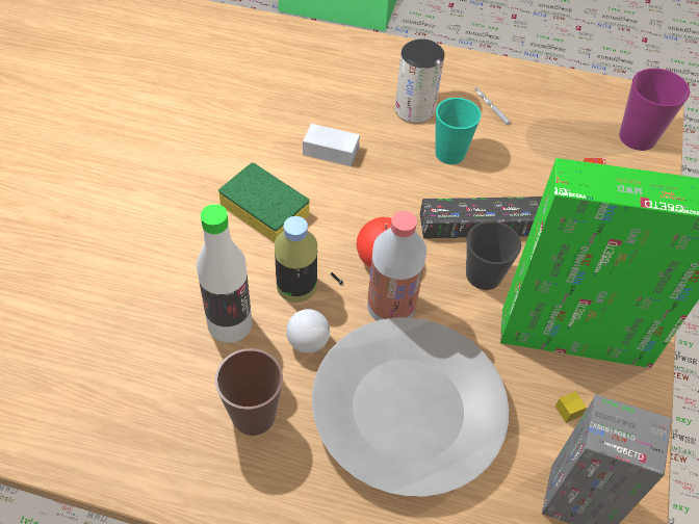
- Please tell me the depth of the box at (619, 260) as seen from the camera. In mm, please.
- Approx. 919 mm
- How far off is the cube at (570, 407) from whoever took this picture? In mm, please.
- Approx. 1017 mm
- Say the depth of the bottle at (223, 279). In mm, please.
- Approx. 963 mm
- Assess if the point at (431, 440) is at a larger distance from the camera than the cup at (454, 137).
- Nope
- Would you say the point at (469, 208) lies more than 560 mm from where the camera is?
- Yep
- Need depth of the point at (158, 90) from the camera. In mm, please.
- Approx. 1356 mm
